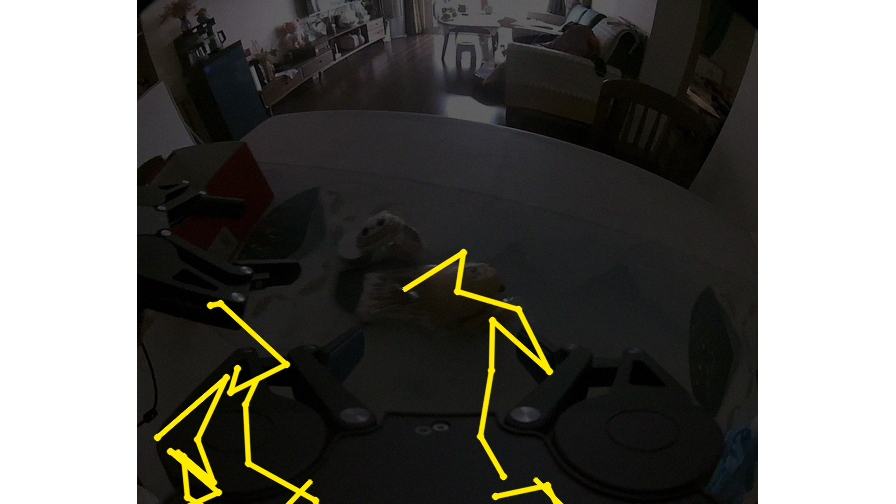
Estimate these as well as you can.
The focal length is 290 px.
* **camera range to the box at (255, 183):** 33.6 cm
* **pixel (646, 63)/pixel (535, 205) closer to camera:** pixel (535, 205)
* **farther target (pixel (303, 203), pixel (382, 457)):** pixel (303, 203)
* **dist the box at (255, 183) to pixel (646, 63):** 201.1 cm
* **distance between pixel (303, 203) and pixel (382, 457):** 39.6 cm
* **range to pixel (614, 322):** 26.3 cm
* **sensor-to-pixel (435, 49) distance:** 294.9 cm
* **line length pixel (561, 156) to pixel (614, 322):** 27.8 cm
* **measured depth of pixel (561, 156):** 41.0 cm
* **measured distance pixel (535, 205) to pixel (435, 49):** 374.2 cm
